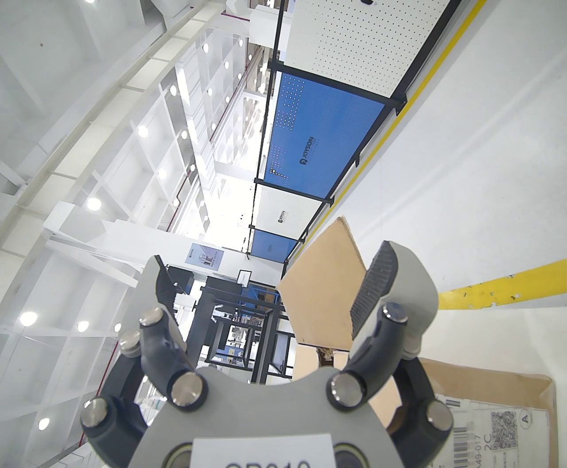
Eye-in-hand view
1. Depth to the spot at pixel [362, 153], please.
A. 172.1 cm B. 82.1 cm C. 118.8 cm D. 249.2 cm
D
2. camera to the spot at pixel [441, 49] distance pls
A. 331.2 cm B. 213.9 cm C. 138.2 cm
C
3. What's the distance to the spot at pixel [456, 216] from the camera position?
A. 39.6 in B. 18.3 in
A
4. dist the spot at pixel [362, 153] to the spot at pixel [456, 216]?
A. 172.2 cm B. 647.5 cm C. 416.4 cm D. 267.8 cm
A
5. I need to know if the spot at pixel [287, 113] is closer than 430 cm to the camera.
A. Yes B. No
A
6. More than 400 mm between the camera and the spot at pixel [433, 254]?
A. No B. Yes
B
